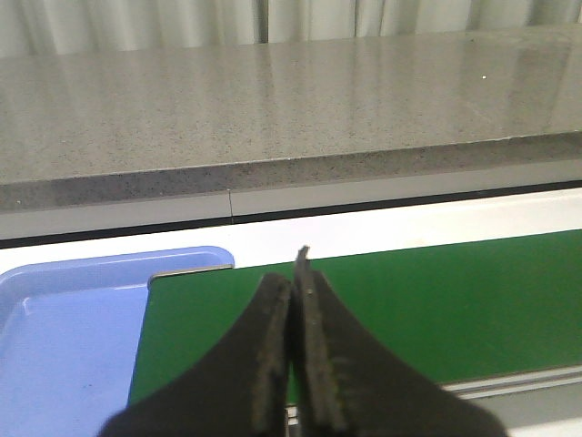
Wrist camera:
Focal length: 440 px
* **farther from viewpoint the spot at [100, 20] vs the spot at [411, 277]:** spot at [100, 20]
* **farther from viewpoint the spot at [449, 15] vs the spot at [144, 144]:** spot at [449, 15]
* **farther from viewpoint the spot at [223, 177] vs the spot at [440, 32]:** spot at [440, 32]
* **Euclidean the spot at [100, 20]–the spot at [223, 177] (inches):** 28.4
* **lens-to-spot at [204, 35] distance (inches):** 42.5
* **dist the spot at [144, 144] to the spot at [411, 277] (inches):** 15.8
